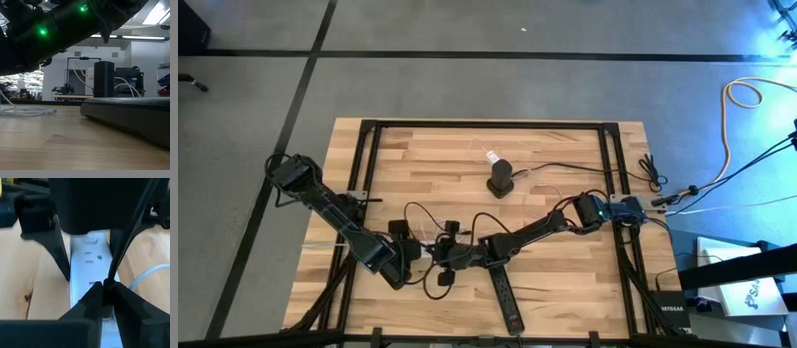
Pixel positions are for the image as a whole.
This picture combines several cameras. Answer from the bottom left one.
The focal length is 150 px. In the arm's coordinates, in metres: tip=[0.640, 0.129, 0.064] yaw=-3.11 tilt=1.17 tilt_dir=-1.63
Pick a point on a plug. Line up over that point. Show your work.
Plug: pixel (106, 283)
Going straight down, the gripper lands at: (90, 327)
Gap right in the image ≈ -0.003 m
Gap up in the image ≈ -0.001 m
Image right, in the arm's axes = (cos(yaw), sin(yaw)) = (cos(-3.11), sin(-3.11)) = (-1.000, -0.032)
Image up, in the arm's axes = (-sin(yaw), cos(yaw)) = (0.032, -1.000)
Move = gap right × image right + gap up × image up = -0.003 × (-1.000, -0.032) + (-0.001) × (0.032, -1.000) = (0.003, 0.001) m
Goal = tip + move = (0.640, 0.129) + (0.003, 0.001) = (0.643, 0.130) m
Distance to move = √(0.003² + 0.001²) = 0.003 m
Lined up before the move (within 0.02 m)? 0.003 < 0.02, so yes
